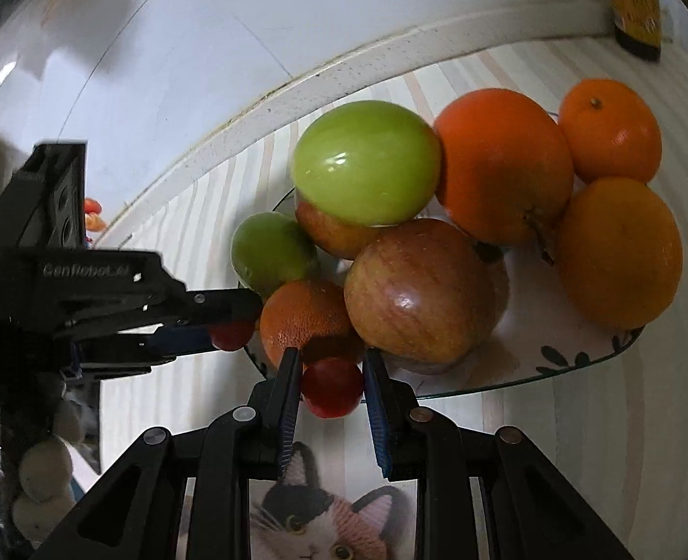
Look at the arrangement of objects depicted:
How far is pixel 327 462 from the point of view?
0.13 m

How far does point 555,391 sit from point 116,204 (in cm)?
59.9

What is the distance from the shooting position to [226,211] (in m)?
0.25

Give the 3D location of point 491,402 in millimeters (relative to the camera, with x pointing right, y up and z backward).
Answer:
(62, -51, -107)

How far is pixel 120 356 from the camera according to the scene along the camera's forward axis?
0.11 metres

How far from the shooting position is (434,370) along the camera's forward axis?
120mm

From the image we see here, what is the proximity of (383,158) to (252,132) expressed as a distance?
24.2cm

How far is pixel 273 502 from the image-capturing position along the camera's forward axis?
0.13 m

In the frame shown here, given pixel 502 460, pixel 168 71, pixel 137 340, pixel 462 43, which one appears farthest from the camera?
pixel 168 71

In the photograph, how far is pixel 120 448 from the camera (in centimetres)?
22.0

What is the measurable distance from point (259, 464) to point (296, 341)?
0.06m

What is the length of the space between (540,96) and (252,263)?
21.1 cm

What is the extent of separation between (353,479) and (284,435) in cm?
7.4

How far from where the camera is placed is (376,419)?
84 millimetres

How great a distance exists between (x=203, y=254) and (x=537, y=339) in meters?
0.25

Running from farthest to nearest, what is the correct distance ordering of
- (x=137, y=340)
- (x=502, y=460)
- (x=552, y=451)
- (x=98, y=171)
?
1. (x=98, y=171)
2. (x=137, y=340)
3. (x=552, y=451)
4. (x=502, y=460)

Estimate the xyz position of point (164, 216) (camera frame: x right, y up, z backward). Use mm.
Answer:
(-223, 80, -322)

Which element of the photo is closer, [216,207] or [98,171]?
[216,207]

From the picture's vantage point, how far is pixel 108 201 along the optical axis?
39.0cm

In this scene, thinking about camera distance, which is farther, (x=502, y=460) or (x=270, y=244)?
(x=270, y=244)

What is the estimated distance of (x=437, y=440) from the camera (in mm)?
65

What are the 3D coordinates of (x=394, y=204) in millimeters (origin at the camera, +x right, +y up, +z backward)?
(20, 29, -112)

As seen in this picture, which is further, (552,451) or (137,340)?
(137,340)
